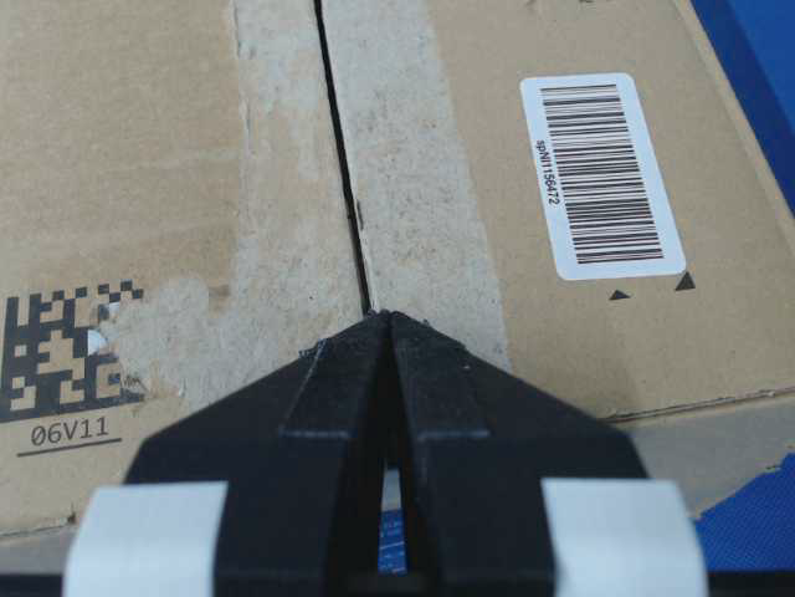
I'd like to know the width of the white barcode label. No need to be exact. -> 0.03 metres.
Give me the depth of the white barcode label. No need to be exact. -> 0.18 metres.
